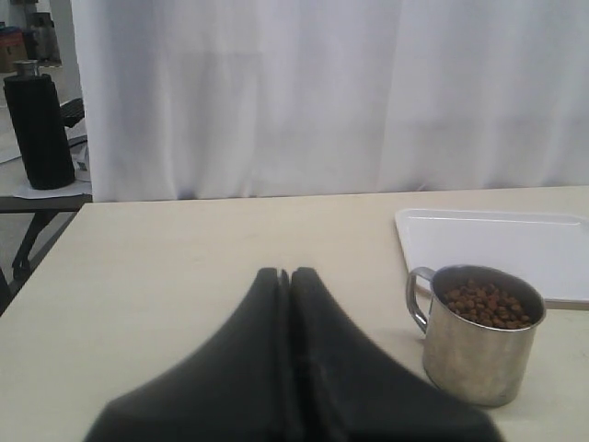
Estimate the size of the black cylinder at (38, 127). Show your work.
Real size ≈ 17.7 cm
Edge pixels: (26, 75), (52, 187)
Size in pixels = √((52 − 26)² + (187 − 75)²) = 115 px
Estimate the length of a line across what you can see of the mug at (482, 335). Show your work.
Real size ≈ 10.1 cm
Edge pixels: (407, 309), (529, 352)
Size in pixels = √((529 − 407)² + (352 − 309)²) = 129 px
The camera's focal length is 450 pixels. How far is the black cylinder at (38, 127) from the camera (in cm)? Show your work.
Distance = focal length × real size ÷ size in pixels = 450 × 17.7 ÷ 115 = 69.3 cm
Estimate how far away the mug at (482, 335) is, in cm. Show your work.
Distance = focal length × real size ÷ size in pixels = 450 × 10.1 ÷ 129 = 35.2 cm
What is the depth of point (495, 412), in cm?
34.7
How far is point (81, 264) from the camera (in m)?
0.534
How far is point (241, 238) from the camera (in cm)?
58.8
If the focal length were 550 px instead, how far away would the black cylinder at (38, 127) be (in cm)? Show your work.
Distance = focal length × real size ÷ size in pixels = 550 × 17.7 ÷ 115 = 84.7 cm
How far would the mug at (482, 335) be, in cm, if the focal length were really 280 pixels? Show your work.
Distance = focal length × real size ÷ size in pixels = 280 × 10.1 ÷ 129 = 21.9 cm
